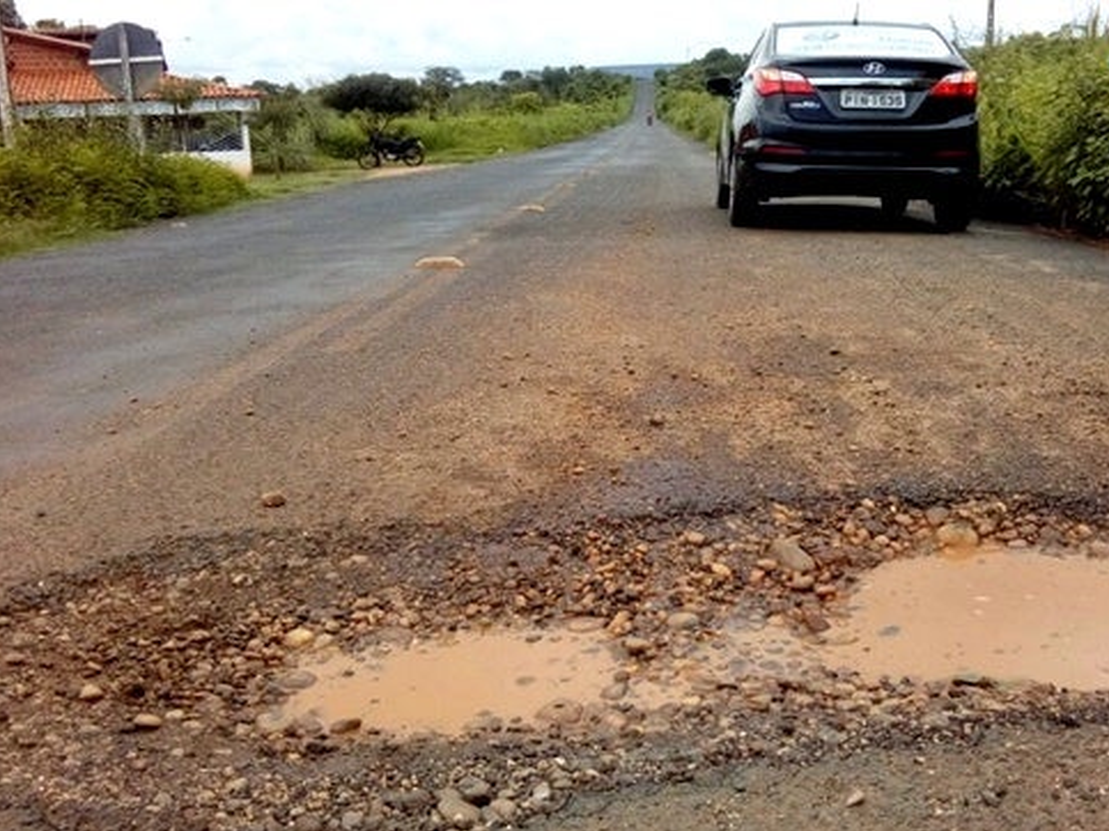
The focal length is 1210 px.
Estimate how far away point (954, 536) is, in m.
3.08
